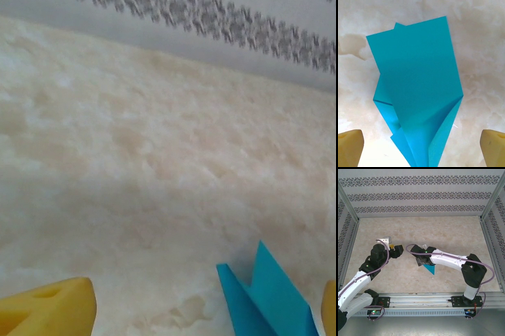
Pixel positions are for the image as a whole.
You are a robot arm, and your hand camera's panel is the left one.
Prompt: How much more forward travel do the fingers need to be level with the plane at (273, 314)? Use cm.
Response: 17.3 cm

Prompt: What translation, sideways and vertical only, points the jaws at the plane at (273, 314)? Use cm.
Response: 6.9 cm right / 20.8 cm down

